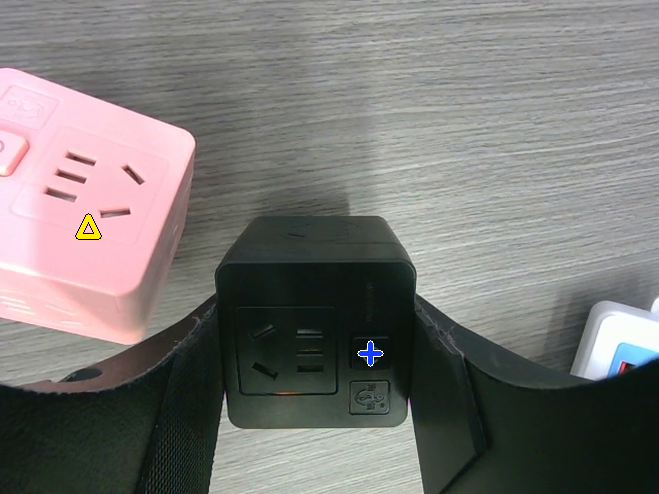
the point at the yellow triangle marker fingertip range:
3 in.
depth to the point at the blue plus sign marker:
5 in.
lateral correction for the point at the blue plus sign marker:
Right.
